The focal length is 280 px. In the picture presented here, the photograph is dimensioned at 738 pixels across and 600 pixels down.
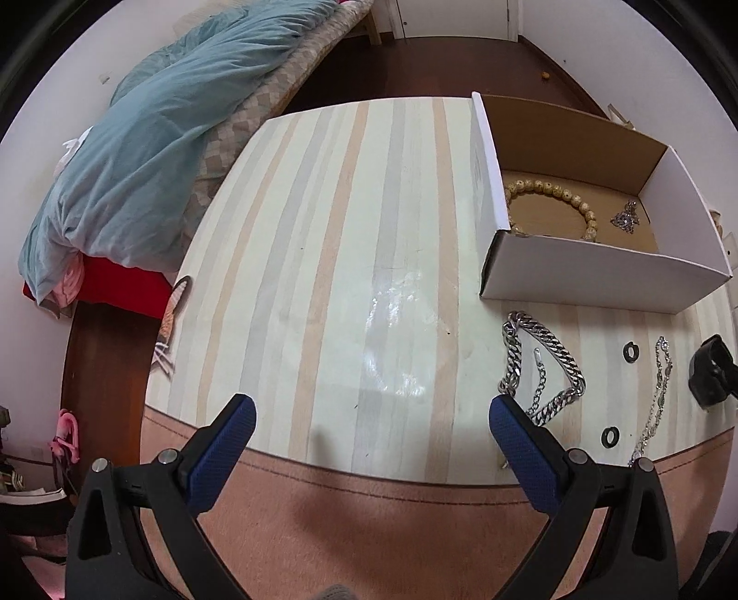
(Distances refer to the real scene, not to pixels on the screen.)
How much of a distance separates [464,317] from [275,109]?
1.713ft

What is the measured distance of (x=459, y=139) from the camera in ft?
0.70

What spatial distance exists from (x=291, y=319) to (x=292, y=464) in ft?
0.31

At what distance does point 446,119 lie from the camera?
0.23 m

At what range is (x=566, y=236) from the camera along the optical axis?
16.1 cm

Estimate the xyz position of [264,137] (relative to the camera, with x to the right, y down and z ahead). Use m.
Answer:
(-0.131, -0.217, 0.282)

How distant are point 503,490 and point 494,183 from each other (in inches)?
6.23

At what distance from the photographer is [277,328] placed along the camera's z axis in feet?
0.61

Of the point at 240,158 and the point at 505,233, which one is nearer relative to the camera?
the point at 505,233

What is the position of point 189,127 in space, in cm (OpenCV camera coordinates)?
(-22.9, -23.5, 24.4)

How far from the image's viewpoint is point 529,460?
7.1 centimetres

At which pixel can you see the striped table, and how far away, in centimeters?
(351, 240), 19.7 centimeters

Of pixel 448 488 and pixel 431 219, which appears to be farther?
pixel 431 219

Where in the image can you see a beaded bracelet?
[554, 194]

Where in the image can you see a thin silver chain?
(655, 402)

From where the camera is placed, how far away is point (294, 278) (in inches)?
7.74

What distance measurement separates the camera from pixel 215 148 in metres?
0.32

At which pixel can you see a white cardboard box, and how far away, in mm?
[595, 273], 107 mm

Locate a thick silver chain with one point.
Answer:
(544, 369)

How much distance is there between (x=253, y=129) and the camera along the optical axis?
0.37m

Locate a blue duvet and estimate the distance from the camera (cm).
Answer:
(152, 153), 20.8 cm

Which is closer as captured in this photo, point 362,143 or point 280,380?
point 280,380
